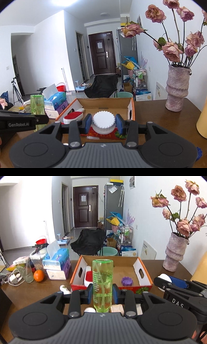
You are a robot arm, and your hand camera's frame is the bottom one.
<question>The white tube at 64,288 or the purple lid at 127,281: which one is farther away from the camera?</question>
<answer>purple lid</answer>
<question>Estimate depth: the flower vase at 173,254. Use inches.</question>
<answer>18.5</answer>
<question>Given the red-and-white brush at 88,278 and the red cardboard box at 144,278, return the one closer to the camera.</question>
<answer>red-and-white brush</answer>
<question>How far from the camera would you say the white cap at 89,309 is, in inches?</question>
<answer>12.6</answer>
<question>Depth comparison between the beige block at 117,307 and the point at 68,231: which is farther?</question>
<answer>point at 68,231</answer>
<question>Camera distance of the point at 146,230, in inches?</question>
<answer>54.0</answer>
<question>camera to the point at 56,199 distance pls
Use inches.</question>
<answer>88.1</answer>
